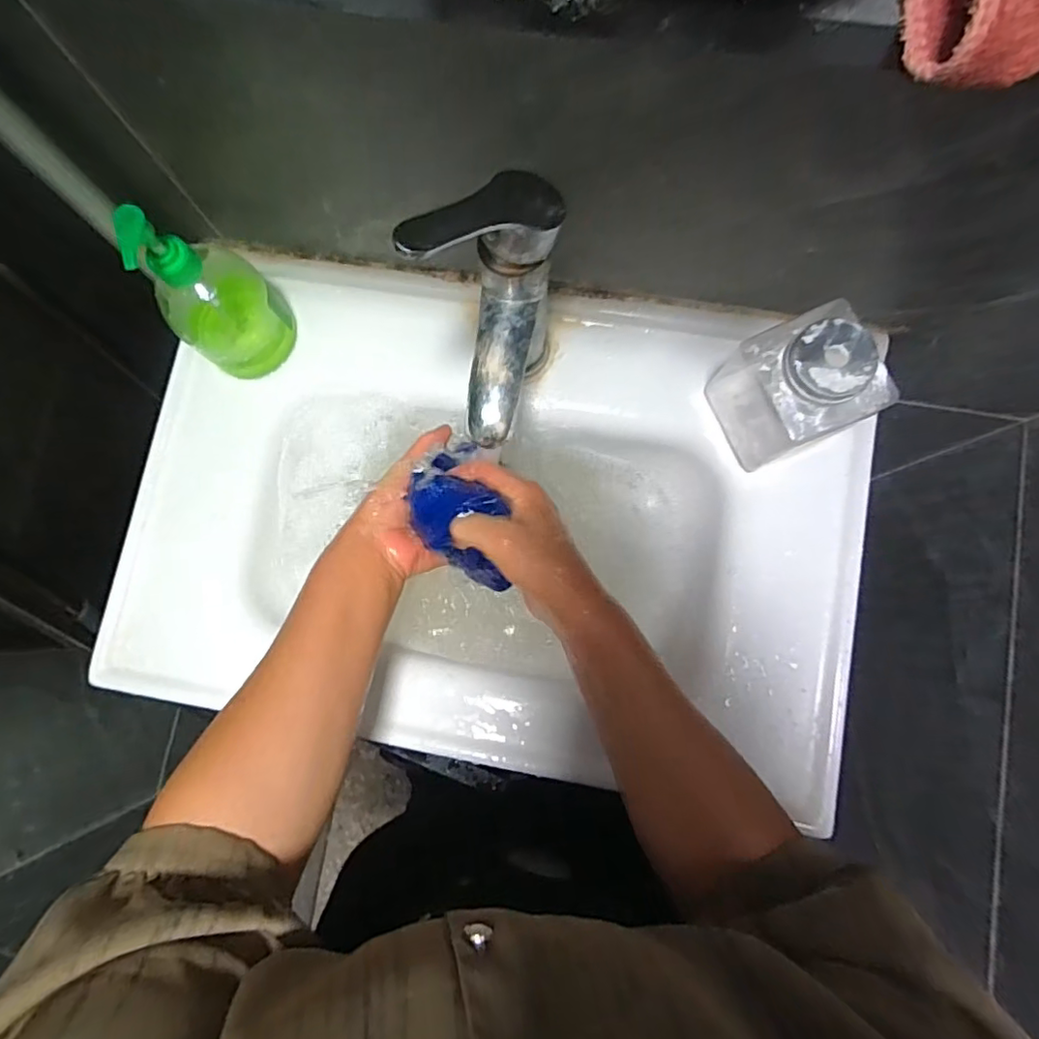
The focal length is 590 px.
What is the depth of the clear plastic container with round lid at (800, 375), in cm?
42.1
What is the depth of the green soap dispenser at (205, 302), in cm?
45.1
